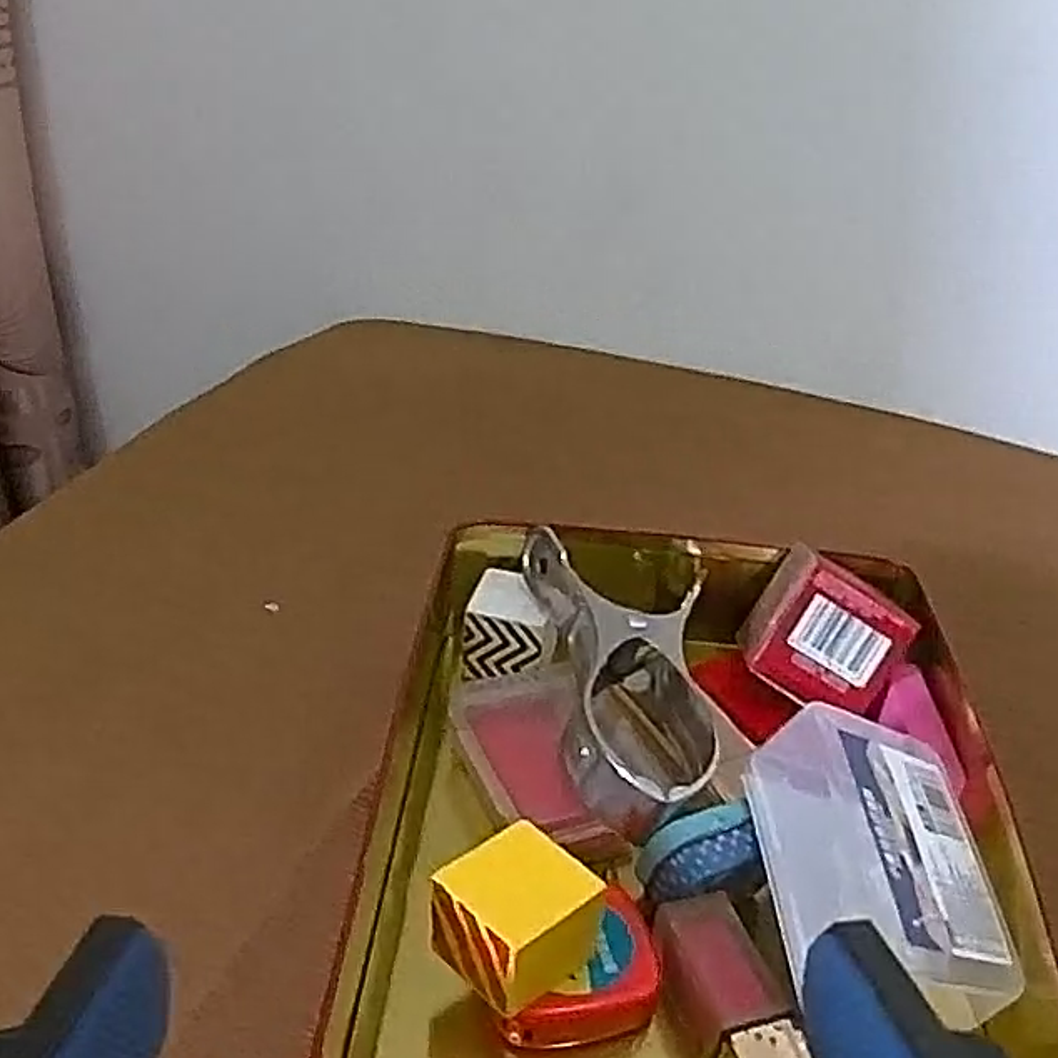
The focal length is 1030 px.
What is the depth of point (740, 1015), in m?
0.245
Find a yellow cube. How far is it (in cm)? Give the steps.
Position in the image: (514, 910)
Edge pixels: (461, 977), (581, 863)
Apparent size = sqrt((581 - 461)**2 + (977 - 863)**2) = 166 px
True size ~ 4.2 cm
Distance = focal length * true size / apparent size = 1030 * 4.2 / 166 = 26.1 cm
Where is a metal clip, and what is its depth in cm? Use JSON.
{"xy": [634, 705], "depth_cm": 31.4}
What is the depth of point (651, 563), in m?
0.374
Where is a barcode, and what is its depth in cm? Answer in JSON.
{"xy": [823, 626], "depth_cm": 33.5}
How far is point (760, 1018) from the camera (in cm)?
24.4
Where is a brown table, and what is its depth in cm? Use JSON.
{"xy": [32, 763], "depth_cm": 36.5}
